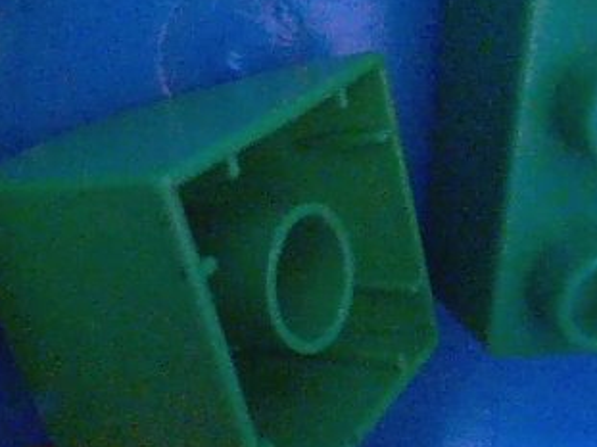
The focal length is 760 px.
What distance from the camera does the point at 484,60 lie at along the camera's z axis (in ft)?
0.246

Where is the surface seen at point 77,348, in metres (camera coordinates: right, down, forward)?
(-0.018, 0.010, 0.060)

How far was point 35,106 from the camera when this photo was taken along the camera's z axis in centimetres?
7.9

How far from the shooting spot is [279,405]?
67 millimetres

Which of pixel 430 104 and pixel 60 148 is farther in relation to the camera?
pixel 430 104

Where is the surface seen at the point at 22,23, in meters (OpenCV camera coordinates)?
(-0.029, -0.021, 0.076)

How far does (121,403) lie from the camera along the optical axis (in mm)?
60

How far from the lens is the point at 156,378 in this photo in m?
0.056

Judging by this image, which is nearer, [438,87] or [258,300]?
[258,300]

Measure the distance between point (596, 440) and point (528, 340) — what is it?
41mm

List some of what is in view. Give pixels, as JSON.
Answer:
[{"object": "overturned green brick", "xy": [219, 284]}]

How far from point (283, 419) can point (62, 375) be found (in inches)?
0.77

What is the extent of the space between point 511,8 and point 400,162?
0.054ft

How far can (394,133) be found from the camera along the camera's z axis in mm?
69

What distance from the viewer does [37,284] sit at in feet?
0.197

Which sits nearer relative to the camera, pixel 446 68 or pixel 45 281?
pixel 45 281

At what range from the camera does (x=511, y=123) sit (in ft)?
0.230

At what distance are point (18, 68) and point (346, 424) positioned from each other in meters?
0.049
